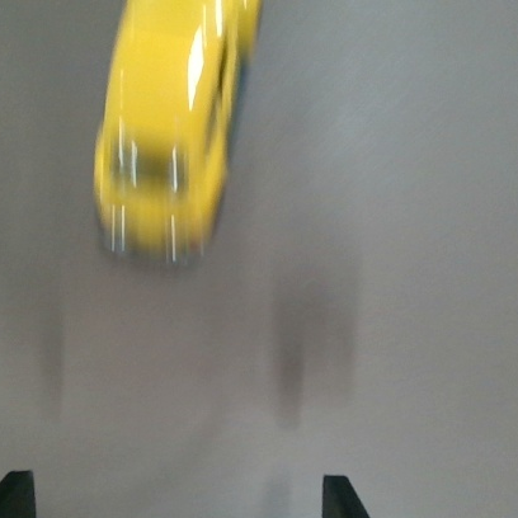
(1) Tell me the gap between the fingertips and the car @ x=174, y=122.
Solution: Distance is 116 millimeters.
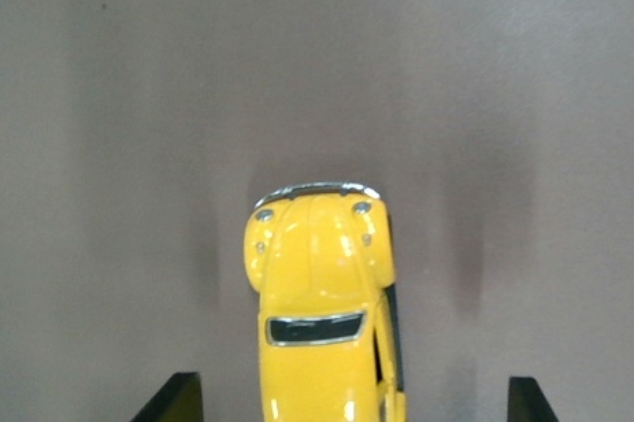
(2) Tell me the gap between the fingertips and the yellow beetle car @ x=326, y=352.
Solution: Distance is 21 millimeters.
